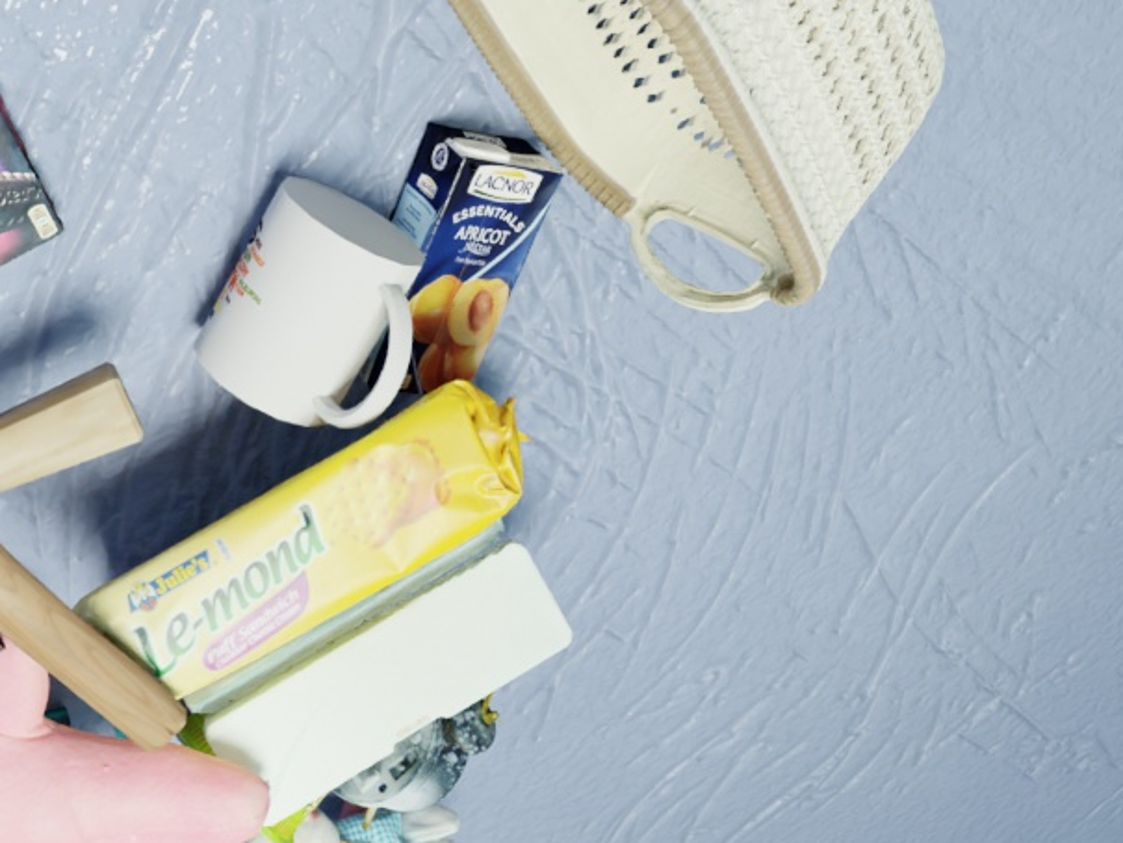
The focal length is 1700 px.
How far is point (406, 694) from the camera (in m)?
0.88
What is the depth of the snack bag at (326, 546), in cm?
83.3
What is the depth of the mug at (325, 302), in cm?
78.5
